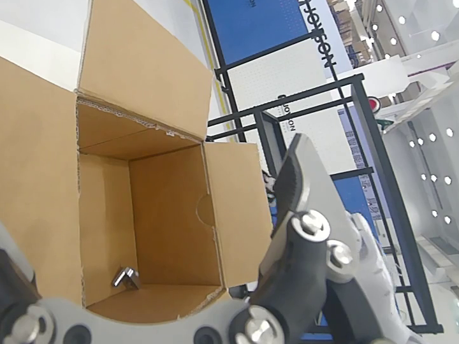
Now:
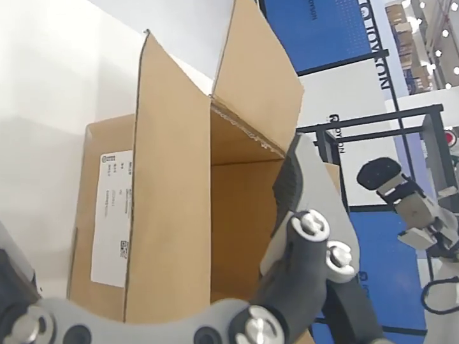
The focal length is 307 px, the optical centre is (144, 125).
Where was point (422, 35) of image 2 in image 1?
[358, 12]
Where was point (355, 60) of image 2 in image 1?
[293, 42]
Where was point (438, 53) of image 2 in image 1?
[374, 27]
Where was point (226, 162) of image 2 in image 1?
[147, 155]
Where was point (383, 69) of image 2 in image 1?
[326, 48]
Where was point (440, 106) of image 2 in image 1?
[361, 75]
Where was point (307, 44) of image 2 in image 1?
[249, 31]
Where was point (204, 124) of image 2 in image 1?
[69, 119]
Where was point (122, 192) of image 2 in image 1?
hidden
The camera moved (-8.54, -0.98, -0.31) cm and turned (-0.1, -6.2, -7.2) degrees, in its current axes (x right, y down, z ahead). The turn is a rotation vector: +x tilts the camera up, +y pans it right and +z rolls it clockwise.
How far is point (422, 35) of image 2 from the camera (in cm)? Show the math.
Match in image 1: (358, 12)
Lens distortion: too large to triangulate
Depth ≈ 411.8 cm
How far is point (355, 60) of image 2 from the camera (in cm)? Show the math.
Match in image 1: (293, 42)
Lens distortion: too large to triangulate
Depth ≈ 290.8 cm
